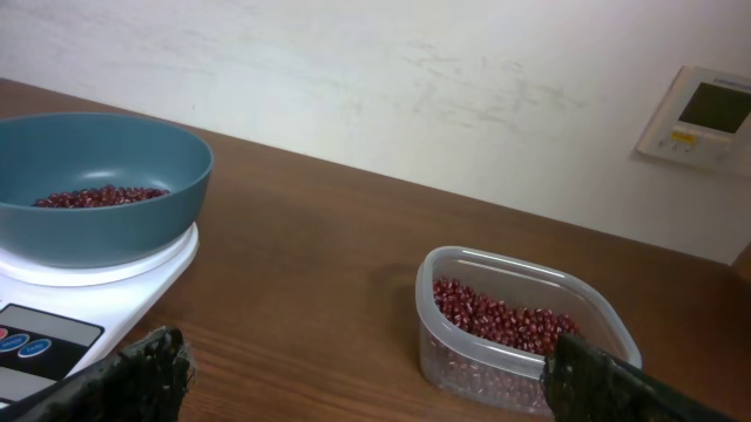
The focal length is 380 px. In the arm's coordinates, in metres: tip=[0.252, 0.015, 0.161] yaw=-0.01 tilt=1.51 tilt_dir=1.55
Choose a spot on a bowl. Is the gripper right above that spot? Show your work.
Bowl: at (68, 151)
Spot straight below the gripper: below the image
Offset right in the image ≈ -0.260 m
Offset up in the image ≈ 0.252 m
Image right, in the arm's axes = (cos(yaw), sin(yaw)) = (cos(-0.01), sin(-0.01)) = (1.000, -0.010)
Image up, in the arm's axes = (-sin(yaw), cos(yaw)) = (0.010, 1.000)
Move = offset right × image right + offset up × image up = -0.260 × (1.000, -0.010) + 0.252 × (0.010, 1.000) = (-0.257, 0.255) m
Goal = tip + move = (0.252, 0.015) + (-0.257, 0.255) = (-0.005, 0.270) m
Length of the move = √((-0.257)² + 0.255²) = 0.362 m
Lined up (within 0.02 m)? 0.362 ≥ 0.02, so no
